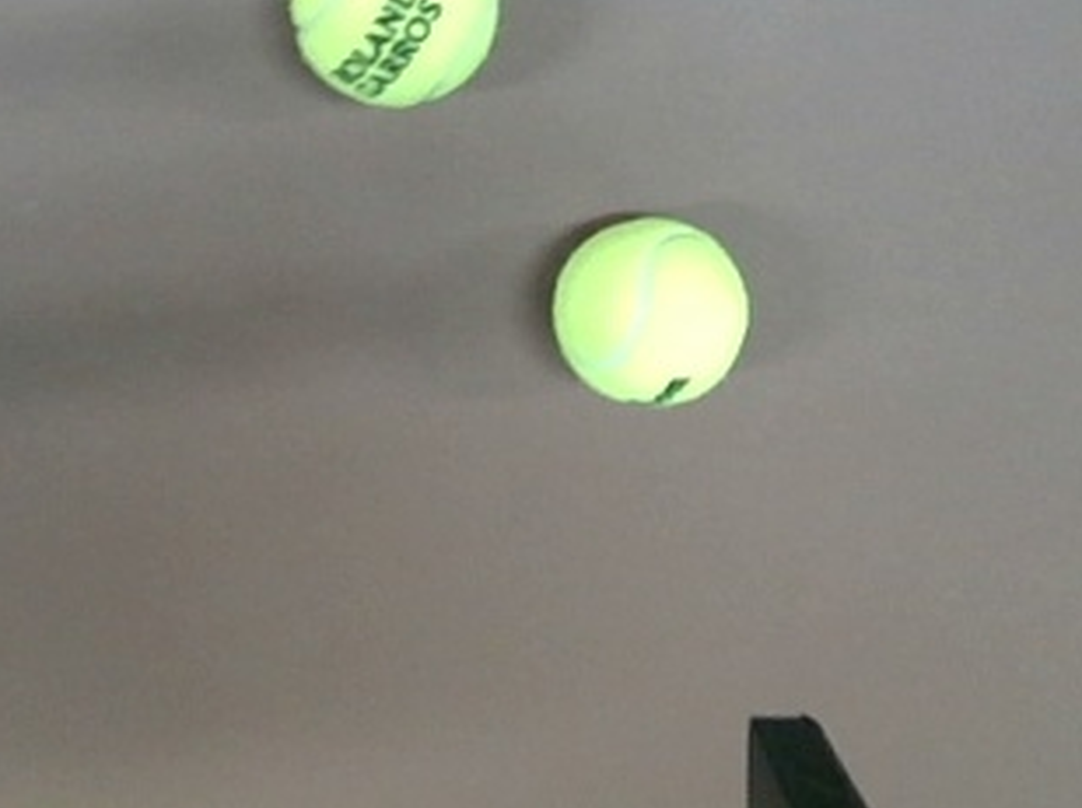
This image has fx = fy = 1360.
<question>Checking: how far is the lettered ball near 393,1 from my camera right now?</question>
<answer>42.8 cm.</answer>
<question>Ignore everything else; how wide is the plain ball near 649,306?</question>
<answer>6.9 cm.</answer>
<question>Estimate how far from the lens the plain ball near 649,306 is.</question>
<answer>46.2 cm.</answer>
